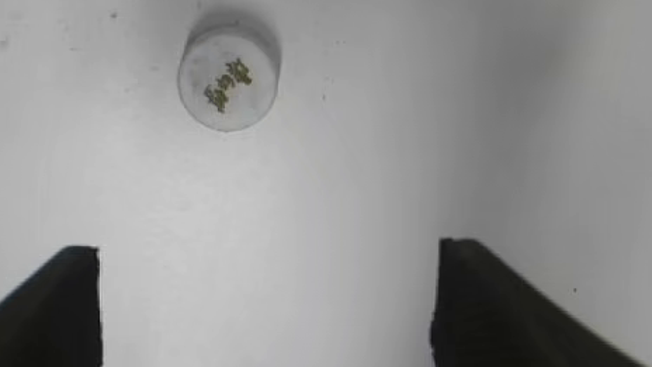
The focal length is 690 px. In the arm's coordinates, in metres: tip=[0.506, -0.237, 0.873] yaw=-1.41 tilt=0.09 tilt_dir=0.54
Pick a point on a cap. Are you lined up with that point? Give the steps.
Cap: at (229, 80)
Going straight down, the gripper lands at: (277, 127)
Gap right in the image: about -0.013 m
Gap up in the image: about 0.018 m
Image right, in the arm's axes = (cos(yaw), sin(yaw)) = (cos(-1.41), sin(-1.41)) = (0.160, -0.987)
Image up, in the arm's axes = (-sin(yaw), cos(yaw)) = (0.987, 0.160)
Move = gap right * image right + gap up * image up = -0.013 * (0.160, -0.987) + 0.018 * (0.987, 0.160) = (0.016, 0.016) m
New position = tip + move = (0.506, -0.237) + (0.016, 0.016) = (0.522, -0.221) m
Distance to move = sqrt(0.016^2 + 0.016^2) = 0.023 m
Lined up (within 0.02 m)? 0.023 >= 0.02, so no
